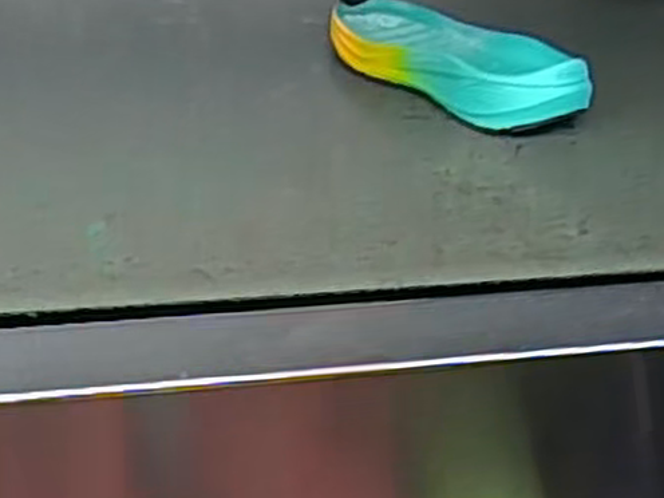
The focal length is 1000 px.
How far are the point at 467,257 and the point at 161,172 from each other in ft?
0.529

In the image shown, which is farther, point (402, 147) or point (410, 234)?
point (402, 147)

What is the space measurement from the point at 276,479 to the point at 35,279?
41.7 cm

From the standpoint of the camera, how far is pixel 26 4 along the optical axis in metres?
0.711

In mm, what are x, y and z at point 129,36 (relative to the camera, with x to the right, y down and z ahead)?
(-135, -142, 665)

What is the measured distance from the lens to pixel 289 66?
637mm

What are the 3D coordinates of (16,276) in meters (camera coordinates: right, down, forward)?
(-0.129, 0.011, 0.407)

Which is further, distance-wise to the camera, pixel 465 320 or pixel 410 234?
pixel 410 234

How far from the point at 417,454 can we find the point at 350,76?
32.0 cm

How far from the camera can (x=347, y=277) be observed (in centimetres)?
41.7

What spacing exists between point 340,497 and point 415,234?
15.28 inches

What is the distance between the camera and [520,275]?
0.430 meters

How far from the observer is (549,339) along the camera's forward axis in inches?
14.85

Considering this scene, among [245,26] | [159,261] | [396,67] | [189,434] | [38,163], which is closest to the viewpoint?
[159,261]

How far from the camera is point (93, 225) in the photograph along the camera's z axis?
1.466 ft

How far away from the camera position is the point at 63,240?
1.421 ft

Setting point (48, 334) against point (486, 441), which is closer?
point (48, 334)

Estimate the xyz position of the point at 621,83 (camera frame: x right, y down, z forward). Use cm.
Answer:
(18.9, -10.8, 65.7)

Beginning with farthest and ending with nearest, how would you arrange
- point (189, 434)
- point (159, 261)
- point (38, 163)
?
point (189, 434) → point (38, 163) → point (159, 261)

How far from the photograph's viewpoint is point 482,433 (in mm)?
792

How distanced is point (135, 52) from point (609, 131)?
0.297 metres

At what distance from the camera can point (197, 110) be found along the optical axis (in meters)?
0.567

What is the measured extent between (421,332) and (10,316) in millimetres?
160
